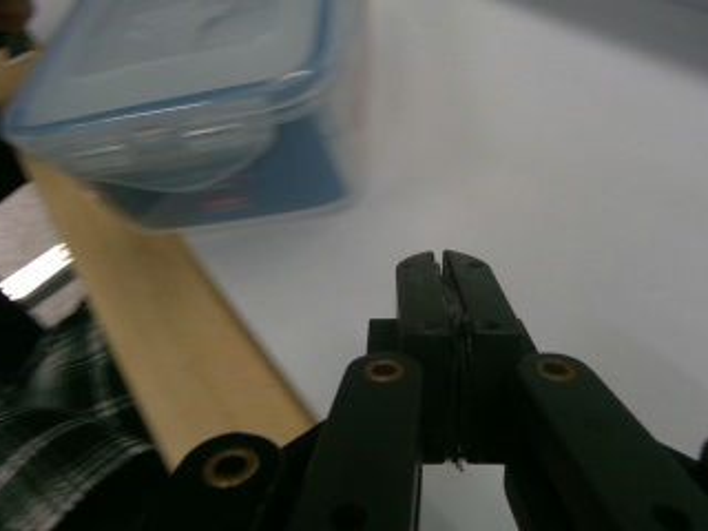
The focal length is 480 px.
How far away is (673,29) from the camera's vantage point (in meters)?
0.21

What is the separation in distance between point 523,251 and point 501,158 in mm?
47

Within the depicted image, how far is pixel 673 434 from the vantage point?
0.419ft

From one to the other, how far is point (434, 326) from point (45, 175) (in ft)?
0.93

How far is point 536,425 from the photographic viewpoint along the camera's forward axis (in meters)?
0.06

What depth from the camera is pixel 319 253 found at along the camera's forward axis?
197mm

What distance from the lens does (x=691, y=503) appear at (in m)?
0.04

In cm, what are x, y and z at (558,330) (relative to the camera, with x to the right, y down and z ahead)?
(6.7, 2.1, 15.2)

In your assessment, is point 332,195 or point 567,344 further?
point 332,195

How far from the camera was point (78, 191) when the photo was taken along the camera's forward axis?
0.27 m

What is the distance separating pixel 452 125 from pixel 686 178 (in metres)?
0.10

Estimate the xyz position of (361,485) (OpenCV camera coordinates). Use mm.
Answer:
(1, 23, 51)

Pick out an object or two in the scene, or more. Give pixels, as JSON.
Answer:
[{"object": "box", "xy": [182, 100]}]

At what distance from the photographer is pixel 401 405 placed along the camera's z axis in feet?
0.21

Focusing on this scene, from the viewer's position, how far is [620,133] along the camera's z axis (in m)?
0.19

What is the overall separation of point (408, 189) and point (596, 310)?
0.09m

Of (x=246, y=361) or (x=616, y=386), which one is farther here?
(x=246, y=361)

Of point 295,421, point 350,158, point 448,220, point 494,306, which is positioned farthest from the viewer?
point 350,158
